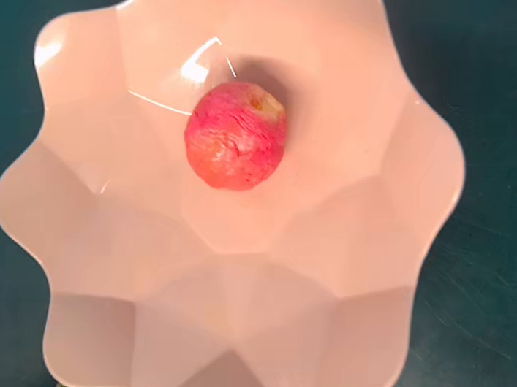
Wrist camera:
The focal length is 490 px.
Query: For a close-range photo scan at the same distance, which of the red apple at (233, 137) or the glossy peach-pink scalloped bowl at (233, 301) would take more shots to cover completely?
a) the red apple b) the glossy peach-pink scalloped bowl
Result: b)
Query: If you moved each item into the custom-cut foam slot meant for the other, which would drop in easily, the red apple or the glossy peach-pink scalloped bowl at (233, 301)?
a) the glossy peach-pink scalloped bowl b) the red apple
Result: b)
